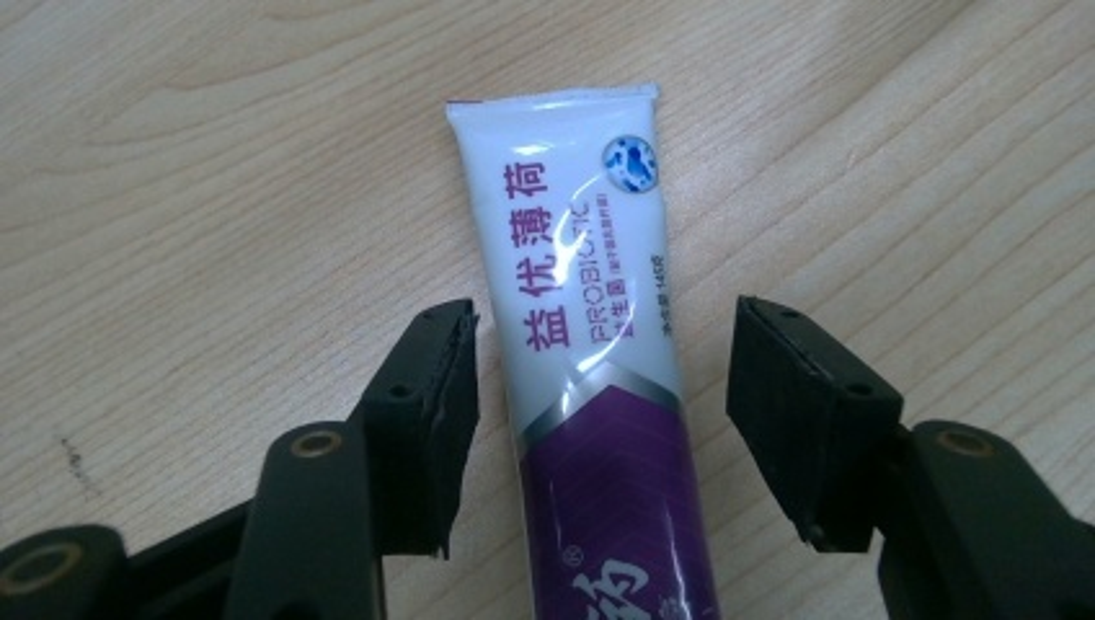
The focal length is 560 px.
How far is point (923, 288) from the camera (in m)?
0.121
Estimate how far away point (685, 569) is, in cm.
9.7
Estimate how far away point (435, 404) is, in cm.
7.4
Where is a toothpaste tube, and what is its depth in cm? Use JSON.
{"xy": [556, 148], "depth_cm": 11.5}
